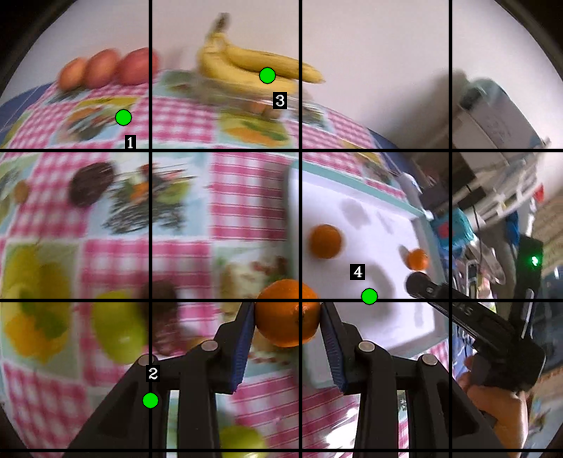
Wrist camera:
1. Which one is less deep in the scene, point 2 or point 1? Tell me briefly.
The closer one is point 2.
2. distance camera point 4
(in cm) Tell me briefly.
The camera is 23.7 cm from point 4.
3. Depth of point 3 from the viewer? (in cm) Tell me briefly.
Looks like 25.8 cm.
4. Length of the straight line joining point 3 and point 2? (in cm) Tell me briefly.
Just about 38.1 cm.
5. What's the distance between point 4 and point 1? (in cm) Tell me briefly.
Approximately 38.9 cm.
